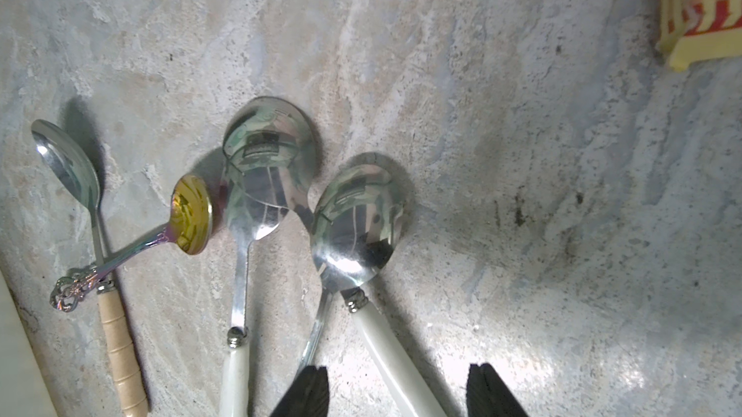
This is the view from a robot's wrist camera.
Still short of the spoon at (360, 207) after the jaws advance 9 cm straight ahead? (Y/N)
N
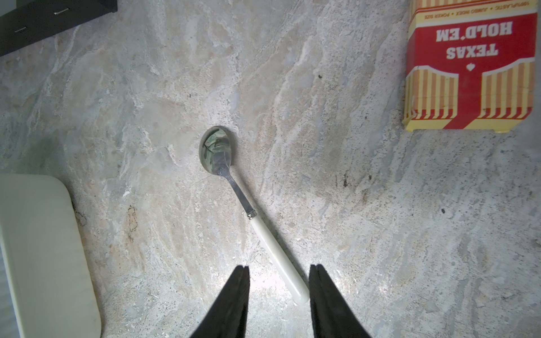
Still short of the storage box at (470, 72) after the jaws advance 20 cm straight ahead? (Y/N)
N
